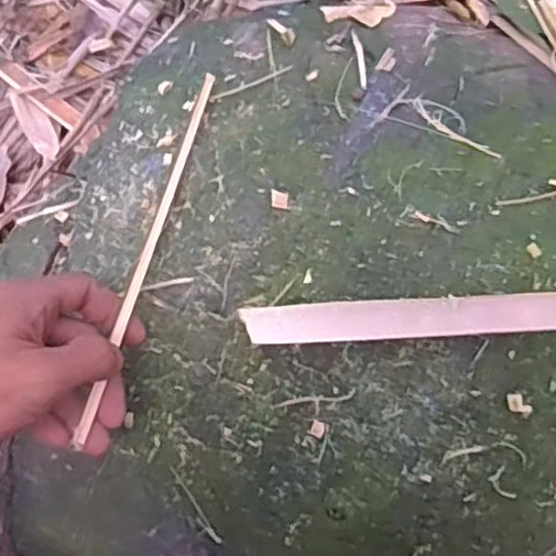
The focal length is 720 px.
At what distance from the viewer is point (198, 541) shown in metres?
0.455

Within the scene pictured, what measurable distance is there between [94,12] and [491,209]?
636 mm

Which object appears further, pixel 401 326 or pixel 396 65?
pixel 396 65

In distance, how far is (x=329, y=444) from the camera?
0.397m

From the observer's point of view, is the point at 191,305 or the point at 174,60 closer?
the point at 191,305

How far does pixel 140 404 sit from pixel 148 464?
37 millimetres

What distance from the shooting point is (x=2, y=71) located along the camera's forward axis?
0.840 m

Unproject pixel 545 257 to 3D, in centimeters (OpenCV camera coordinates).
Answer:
(14.5, -1.1, 38.3)

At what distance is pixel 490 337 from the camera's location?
375 millimetres

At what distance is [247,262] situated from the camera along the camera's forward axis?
1.332 ft

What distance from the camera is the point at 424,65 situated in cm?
45.6

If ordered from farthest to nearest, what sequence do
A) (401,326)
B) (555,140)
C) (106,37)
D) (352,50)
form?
(106,37) → (352,50) → (555,140) → (401,326)

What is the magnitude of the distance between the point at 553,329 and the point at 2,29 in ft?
2.487

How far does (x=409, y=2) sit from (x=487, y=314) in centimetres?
27.5

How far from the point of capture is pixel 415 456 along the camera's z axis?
0.386 meters

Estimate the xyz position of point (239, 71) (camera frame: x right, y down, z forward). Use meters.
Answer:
(-0.024, -0.133, 0.457)

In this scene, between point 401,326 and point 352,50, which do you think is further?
point 352,50

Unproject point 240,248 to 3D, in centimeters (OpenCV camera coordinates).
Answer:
(-2.1, -1.7, 40.7)

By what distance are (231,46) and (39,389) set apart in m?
0.260

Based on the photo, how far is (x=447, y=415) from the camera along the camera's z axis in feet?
1.256

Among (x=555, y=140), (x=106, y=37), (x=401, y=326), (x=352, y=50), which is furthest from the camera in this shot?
(x=106, y=37)

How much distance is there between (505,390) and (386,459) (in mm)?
73

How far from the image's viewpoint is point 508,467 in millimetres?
385
